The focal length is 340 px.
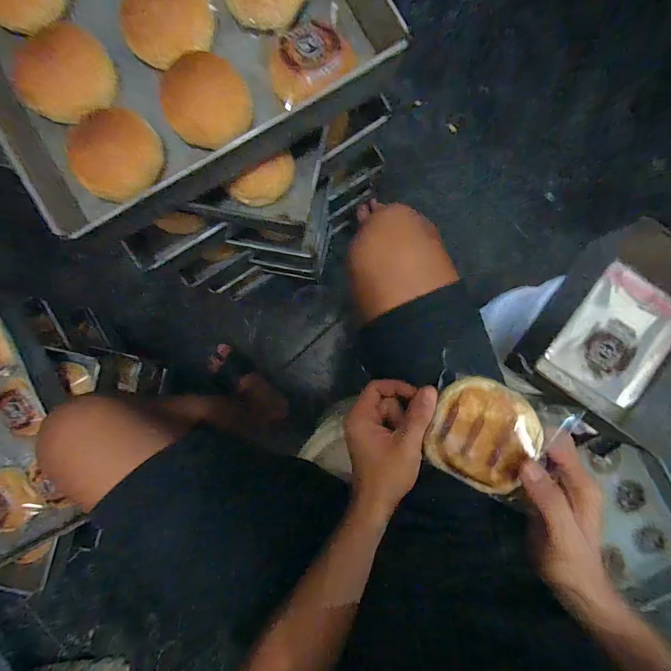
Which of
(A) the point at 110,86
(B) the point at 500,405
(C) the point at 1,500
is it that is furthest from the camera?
(C) the point at 1,500

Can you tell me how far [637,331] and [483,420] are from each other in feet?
1.406

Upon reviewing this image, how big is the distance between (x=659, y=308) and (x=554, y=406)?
25.4cm

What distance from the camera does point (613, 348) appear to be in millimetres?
546

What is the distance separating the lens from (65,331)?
65.6 centimetres

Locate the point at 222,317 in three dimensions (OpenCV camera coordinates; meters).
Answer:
(-0.283, -0.045, 0.857)

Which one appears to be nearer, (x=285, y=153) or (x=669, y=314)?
(x=285, y=153)

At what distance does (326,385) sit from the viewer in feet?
2.880

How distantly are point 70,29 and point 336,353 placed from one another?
0.694 metres

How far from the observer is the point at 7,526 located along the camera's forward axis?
53.3 centimetres

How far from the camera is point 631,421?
527 mm

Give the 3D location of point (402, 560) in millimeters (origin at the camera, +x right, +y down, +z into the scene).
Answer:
(76, 255, 388)

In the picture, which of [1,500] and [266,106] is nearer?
[266,106]

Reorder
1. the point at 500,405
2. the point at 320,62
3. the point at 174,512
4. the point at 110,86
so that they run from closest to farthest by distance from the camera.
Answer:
the point at 500,405 → the point at 320,62 → the point at 110,86 → the point at 174,512

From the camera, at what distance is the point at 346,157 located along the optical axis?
58.7 cm

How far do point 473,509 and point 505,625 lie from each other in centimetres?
10.1

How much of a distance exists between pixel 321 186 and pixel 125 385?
564 mm

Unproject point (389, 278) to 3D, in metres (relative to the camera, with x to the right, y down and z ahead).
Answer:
(0.060, -0.063, 0.377)

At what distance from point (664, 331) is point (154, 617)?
1.287 m

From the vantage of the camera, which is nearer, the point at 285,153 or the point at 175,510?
the point at 285,153

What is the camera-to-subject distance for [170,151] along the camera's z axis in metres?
0.408

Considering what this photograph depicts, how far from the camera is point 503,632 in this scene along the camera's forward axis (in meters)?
0.331

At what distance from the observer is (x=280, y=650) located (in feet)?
0.954
